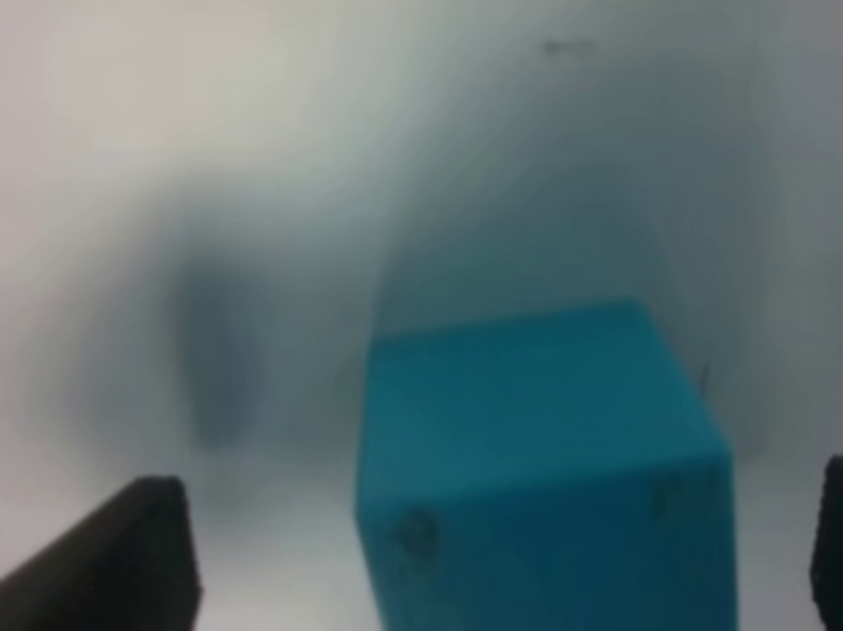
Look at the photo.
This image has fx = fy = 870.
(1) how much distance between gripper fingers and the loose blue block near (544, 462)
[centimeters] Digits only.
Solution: 3.1
